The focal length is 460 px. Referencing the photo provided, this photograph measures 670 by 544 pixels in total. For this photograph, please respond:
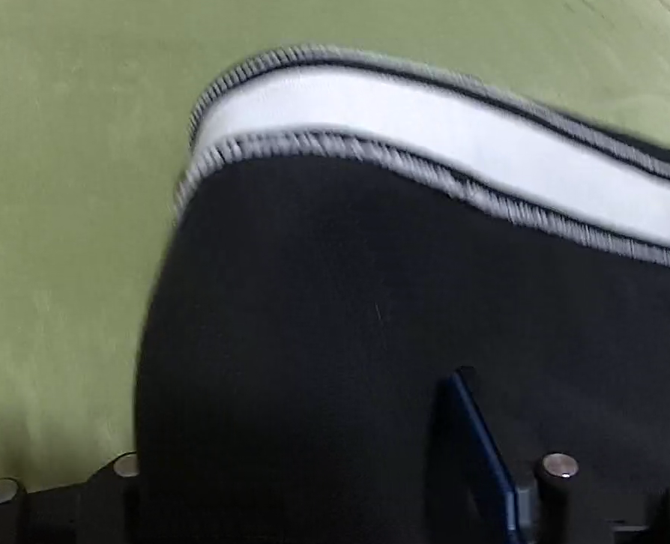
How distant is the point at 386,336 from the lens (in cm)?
12.4

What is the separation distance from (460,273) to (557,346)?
0.152ft

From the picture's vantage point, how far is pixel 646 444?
0.456 ft

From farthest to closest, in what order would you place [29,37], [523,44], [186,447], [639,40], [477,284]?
[639,40] → [523,44] → [29,37] → [477,284] → [186,447]

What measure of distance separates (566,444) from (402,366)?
0.067 m

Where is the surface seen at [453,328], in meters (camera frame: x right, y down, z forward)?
(0.036, 0.017, 0.138)

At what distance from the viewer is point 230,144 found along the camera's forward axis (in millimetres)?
132

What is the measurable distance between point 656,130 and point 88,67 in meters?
0.382

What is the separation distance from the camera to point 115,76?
188 mm

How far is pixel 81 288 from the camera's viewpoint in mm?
137

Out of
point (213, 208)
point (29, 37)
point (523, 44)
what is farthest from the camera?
point (523, 44)

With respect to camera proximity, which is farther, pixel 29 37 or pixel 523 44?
pixel 523 44

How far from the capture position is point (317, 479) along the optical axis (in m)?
0.094

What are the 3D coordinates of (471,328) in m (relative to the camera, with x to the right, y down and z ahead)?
(0.043, 0.018, 0.140)

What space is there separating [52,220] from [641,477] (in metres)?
0.237

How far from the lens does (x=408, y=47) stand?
245 mm

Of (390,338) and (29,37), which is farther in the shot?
(29,37)

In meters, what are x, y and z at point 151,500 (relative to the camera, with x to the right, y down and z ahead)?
(-0.036, 0.044, 0.077)

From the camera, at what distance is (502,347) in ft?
0.469

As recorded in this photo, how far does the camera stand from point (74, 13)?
209mm

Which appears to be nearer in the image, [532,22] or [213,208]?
[213,208]

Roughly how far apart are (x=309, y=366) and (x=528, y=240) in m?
0.098

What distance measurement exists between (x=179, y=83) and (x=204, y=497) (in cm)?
17.8
